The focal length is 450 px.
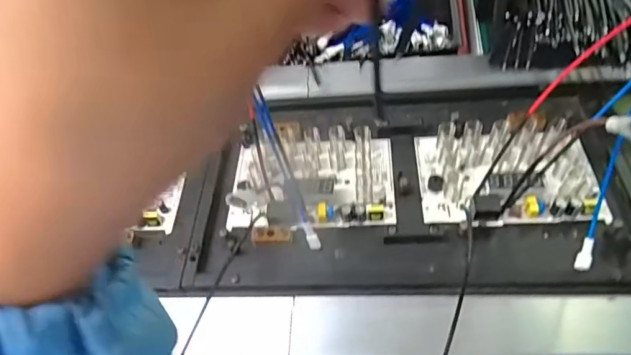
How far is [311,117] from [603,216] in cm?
25.5

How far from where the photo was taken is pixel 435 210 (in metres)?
0.36

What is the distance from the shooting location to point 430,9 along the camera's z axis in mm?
524

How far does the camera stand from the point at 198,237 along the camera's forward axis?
0.35 m

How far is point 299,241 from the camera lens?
347 mm

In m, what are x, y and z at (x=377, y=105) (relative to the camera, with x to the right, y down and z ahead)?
(0.059, -0.069, 0.429)

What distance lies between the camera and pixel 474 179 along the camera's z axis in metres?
0.37

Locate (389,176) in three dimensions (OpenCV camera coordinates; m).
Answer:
(0.062, -0.001, 0.380)

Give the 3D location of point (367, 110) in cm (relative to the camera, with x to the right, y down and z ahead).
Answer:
(5.0, -6.4, 42.8)

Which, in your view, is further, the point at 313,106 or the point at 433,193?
the point at 313,106

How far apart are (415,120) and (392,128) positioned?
0.070 ft

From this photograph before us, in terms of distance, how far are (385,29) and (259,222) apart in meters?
0.27

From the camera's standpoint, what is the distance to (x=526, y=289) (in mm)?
308

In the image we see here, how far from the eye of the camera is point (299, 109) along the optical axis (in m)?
0.43

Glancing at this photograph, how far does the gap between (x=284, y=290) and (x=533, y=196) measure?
0.20 m

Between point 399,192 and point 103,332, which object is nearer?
point 103,332

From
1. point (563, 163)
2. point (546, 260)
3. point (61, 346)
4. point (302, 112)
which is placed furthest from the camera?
point (302, 112)

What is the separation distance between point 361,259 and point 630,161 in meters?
0.23

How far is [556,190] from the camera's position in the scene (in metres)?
0.36

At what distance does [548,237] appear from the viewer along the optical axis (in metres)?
0.33

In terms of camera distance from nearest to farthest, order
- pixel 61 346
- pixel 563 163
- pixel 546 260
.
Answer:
pixel 61 346 → pixel 546 260 → pixel 563 163

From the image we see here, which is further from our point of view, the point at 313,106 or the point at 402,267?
the point at 313,106

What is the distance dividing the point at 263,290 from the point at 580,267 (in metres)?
0.22
